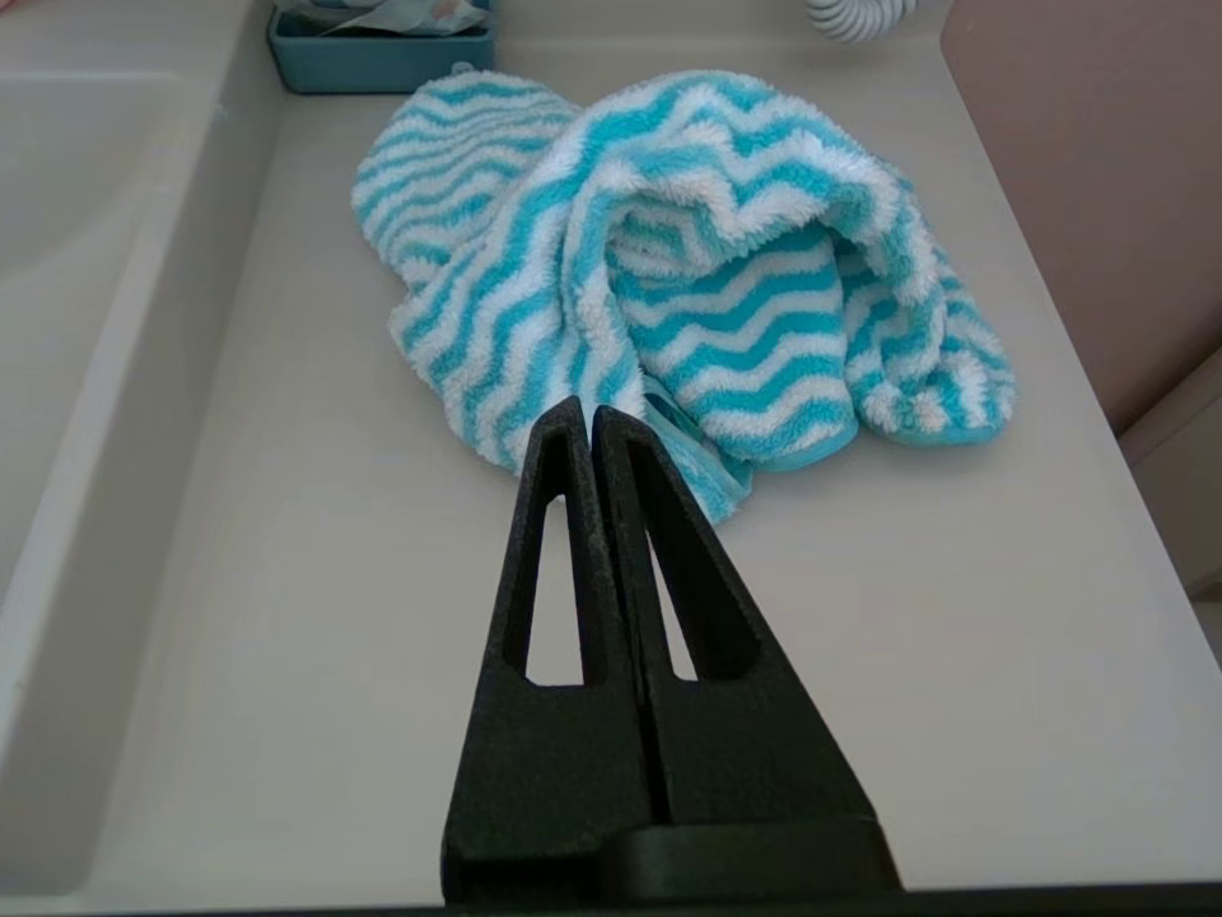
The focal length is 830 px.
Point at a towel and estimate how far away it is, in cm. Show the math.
Pixel: (661, 250)
Endpoints: (404, 354), (914, 197)
Apparent size = √((914 − 404)² + (354 − 197)²) = 534 px
Real size ≈ 18.2 cm
Depth = focal length × real size / apparent size = 830 × 18.2 / 534 = 28.3 cm
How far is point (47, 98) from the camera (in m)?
0.360
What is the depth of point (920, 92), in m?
0.423
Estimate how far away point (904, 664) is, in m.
0.277
